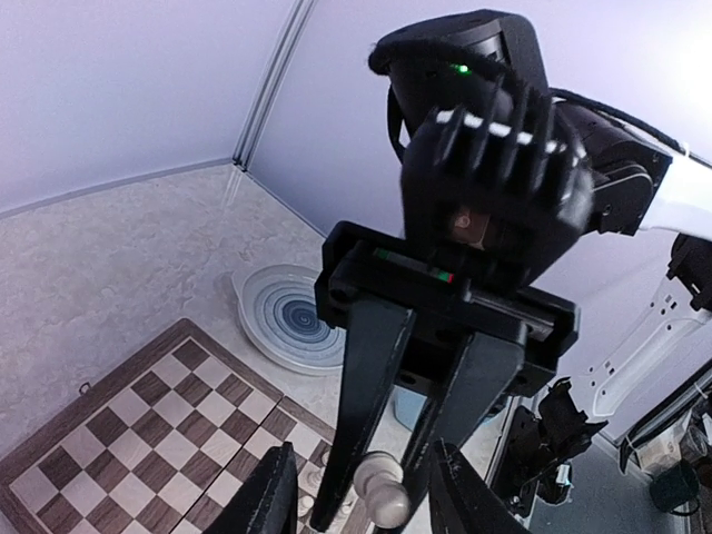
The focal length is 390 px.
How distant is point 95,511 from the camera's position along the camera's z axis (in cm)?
22.0

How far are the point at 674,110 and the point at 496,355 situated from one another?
0.595m

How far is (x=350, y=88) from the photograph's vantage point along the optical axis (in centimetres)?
68.3

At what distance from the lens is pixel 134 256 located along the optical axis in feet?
1.553

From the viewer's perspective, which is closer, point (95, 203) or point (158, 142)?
point (95, 203)

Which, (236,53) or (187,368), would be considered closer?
(187,368)

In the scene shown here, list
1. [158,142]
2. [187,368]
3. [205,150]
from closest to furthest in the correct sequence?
[187,368], [158,142], [205,150]

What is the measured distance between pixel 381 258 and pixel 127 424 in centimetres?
30.2

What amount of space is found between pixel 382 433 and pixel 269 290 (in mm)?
241

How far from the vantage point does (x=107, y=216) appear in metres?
0.499

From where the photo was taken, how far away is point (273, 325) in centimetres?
48.8

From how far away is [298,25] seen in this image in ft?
2.210

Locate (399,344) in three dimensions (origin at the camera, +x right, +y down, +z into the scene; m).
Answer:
(0.013, 0.023, 0.118)

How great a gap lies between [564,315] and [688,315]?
1.179ft

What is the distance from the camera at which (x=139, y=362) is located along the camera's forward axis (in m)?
0.345

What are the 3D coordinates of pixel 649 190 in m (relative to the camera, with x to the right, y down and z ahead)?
(0.158, -0.042, 0.170)

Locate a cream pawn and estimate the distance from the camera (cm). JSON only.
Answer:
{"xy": [389, 497], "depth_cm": 9.1}

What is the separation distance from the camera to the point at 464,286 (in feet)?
0.419
